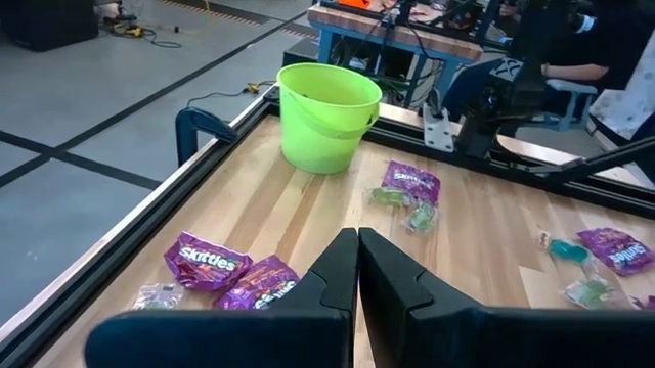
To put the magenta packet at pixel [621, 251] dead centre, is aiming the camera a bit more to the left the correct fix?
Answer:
No
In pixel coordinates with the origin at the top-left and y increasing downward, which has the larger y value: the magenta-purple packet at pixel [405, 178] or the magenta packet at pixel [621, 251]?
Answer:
The magenta packet
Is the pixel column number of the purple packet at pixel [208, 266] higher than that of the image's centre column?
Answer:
No
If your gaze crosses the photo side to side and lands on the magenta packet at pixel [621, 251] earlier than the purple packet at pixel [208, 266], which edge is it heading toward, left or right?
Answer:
Left
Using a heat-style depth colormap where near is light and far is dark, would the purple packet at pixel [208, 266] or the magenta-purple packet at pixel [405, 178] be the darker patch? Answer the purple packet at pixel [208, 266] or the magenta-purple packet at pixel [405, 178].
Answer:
The magenta-purple packet
